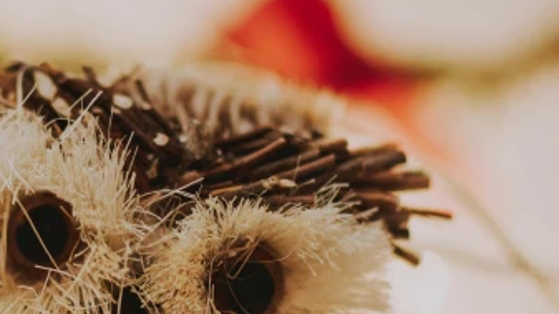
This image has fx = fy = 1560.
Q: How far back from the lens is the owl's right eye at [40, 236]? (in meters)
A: 0.274
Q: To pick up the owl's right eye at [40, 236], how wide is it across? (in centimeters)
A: 1.3
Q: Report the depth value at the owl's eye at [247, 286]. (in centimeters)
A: 27.3
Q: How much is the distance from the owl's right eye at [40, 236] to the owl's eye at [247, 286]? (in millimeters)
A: 37
